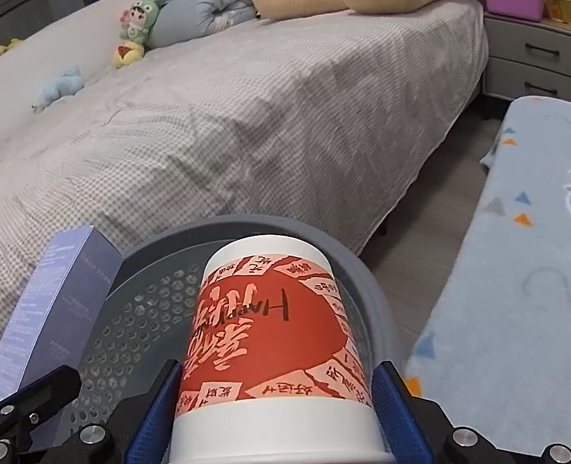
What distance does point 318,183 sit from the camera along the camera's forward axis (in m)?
0.536

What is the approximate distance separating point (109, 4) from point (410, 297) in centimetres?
194.5

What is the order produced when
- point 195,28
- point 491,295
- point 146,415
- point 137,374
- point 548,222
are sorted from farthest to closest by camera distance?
1. point 195,28
2. point 137,374
3. point 548,222
4. point 491,295
5. point 146,415

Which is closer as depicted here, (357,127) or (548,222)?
(548,222)

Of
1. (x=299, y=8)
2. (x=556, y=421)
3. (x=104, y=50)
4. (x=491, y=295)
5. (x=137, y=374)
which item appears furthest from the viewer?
(x=104, y=50)

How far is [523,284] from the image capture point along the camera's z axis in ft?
0.650

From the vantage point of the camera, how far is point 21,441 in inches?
3.41

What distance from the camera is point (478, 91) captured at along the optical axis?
1109mm

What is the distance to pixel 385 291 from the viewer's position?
74.9cm

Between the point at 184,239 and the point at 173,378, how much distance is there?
206 millimetres

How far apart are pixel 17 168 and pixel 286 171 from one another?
546 millimetres

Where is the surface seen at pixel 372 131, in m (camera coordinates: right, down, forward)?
(0.159, -0.188, 0.617)

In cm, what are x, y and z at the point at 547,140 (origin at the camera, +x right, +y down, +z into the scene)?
(29.7, -11.6, 31.3)

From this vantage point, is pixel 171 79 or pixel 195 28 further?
pixel 195 28

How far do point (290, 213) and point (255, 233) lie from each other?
235 mm

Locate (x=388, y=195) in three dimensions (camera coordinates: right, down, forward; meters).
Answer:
(0.221, -0.082, 0.734)

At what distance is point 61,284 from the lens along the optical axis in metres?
0.151

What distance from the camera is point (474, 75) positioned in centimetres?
93.8

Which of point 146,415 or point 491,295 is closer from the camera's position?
point 146,415

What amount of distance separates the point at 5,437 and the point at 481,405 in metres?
0.225

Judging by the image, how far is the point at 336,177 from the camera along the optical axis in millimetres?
572

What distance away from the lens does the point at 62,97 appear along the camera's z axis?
1251mm

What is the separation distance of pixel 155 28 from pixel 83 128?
3.496ft
